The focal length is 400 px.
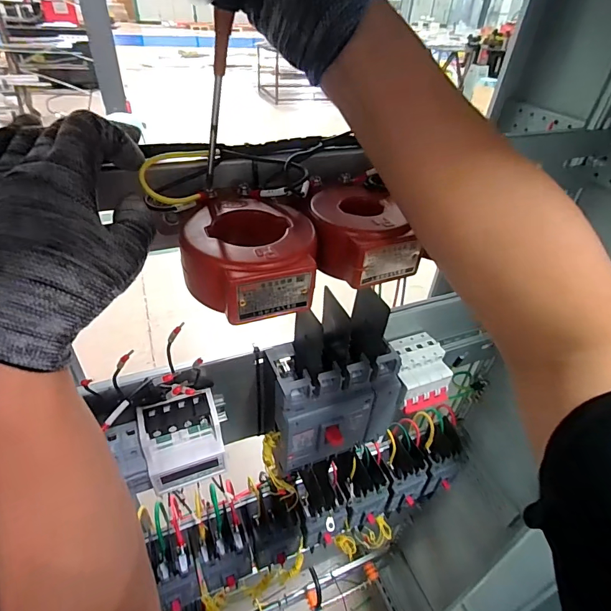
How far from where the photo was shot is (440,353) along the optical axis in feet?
1.666

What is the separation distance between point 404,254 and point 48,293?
0.709ft

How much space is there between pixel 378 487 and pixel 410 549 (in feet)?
2.071

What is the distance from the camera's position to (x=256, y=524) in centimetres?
62.3

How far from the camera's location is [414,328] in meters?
0.540

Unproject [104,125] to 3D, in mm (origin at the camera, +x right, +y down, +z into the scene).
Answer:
(-115, -103, 227)

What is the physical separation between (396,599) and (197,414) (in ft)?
4.197

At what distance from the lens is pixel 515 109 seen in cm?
56.0

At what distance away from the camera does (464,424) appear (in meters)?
0.821

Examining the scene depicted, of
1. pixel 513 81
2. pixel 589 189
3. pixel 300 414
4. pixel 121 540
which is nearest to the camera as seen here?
pixel 121 540

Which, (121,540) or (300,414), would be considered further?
(300,414)

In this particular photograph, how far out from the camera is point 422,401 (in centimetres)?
50.5

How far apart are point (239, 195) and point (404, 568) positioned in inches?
51.62

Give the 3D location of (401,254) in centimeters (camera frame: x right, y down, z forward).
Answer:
(6.7, -3.6, 27.6)

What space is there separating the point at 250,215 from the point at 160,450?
261 mm

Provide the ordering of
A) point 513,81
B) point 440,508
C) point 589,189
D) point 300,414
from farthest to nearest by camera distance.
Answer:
point 440,508 → point 513,81 → point 589,189 → point 300,414

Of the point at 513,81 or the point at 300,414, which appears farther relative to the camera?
the point at 513,81

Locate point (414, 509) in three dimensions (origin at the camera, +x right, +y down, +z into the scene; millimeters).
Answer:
(287, 540, 1045)

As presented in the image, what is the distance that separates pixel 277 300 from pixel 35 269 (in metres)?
0.128

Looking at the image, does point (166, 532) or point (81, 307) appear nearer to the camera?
point (81, 307)

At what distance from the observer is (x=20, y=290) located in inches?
7.79

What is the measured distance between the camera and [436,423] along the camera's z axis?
28.41 inches

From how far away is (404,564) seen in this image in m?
1.196
